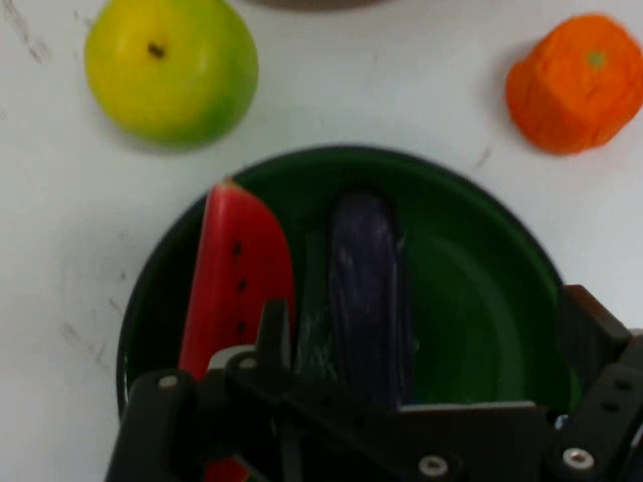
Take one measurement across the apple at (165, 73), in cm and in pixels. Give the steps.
Physical size ≈ 8.1 cm
Endpoints: (86, 73), (257, 73)
Size in pixels = 257 − 86 = 171 px
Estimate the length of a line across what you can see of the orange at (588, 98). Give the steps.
Physical size ≈ 5.4 cm
Endpoints: (537, 42), (619, 131)
Size in pixels = √((619 − 537)² + (131 − 42)²) = 121 px
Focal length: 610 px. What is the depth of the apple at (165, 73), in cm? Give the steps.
Distance = focal length × physical size / size in pixels = 610 × 8.1 / 171 = 28.9 cm
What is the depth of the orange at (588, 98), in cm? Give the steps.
Distance = focal length × physical size / size in pixels = 610 × 5.4 / 121 = 27.2 cm
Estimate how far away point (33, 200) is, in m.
0.343
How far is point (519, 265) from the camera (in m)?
0.288
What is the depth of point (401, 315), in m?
0.282
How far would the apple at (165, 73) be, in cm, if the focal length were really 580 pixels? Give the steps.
Distance = focal length × physical size / size in pixels = 580 × 8.1 / 171 = 27.5 cm
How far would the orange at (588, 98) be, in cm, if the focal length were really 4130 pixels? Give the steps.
Distance = focal length × physical size / size in pixels = 4130 × 5.4 / 121 = 184.3 cm
